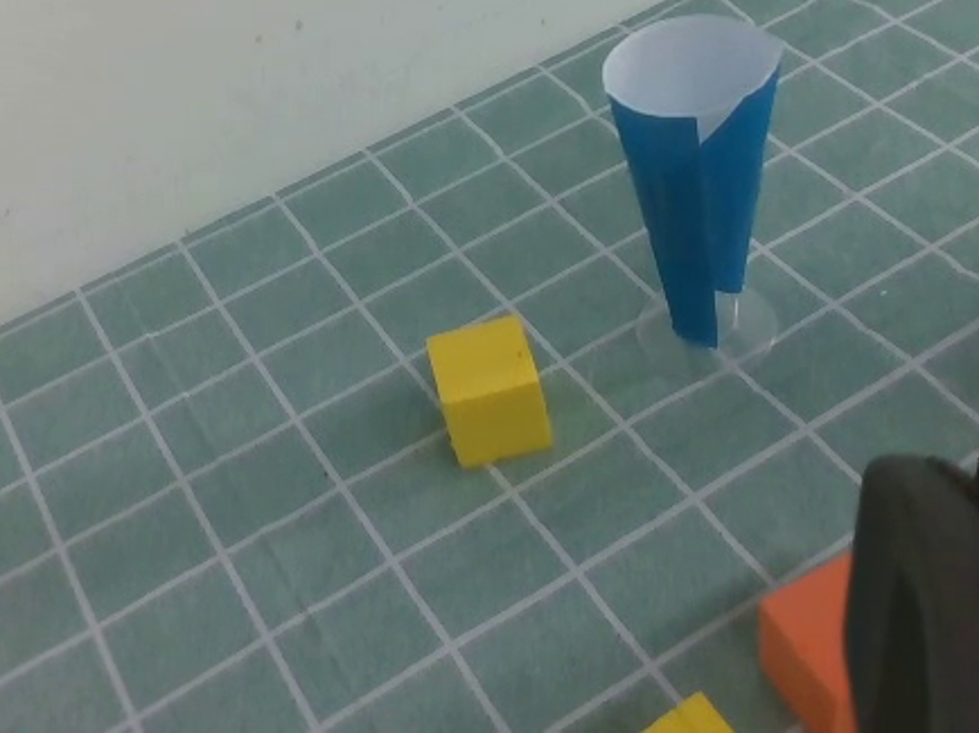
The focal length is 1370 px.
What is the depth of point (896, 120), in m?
0.613
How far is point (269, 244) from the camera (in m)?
0.626
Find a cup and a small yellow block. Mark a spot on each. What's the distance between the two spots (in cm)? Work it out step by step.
Cup: pixel (691, 80), depth ≈ 47.3 cm
Small yellow block: pixel (486, 373), depth ≈ 48.9 cm
Gap across the image ≈ 12.5 cm
Depth gap = 48.9 - 47.3 = 1.6 cm
Distance = sqrt(gap across the image^2 + depth gap^2) = sqrt(12.5^2 + 1.6^2) = 12.6 cm
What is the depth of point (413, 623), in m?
0.460
